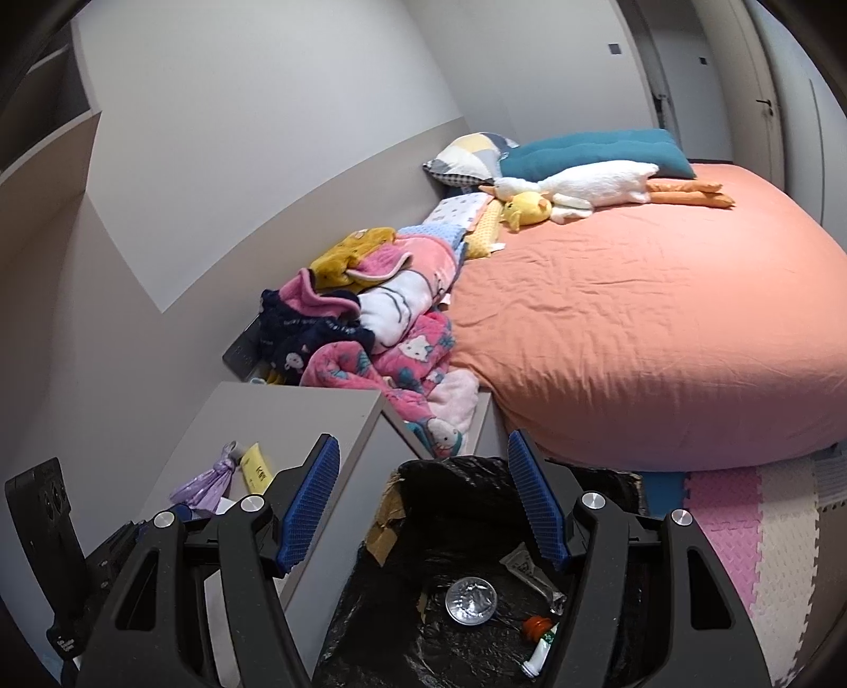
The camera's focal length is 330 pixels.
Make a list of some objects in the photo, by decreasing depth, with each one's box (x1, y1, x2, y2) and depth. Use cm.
1. teal pillow: [500, 129, 696, 182], 138.2 cm
2. white duck plush toy: [480, 160, 659, 212], 108.3 cm
3. pink fleece blanket: [300, 312, 463, 457], 70.3 cm
4. yellow packet: [240, 443, 273, 494], 35.6 cm

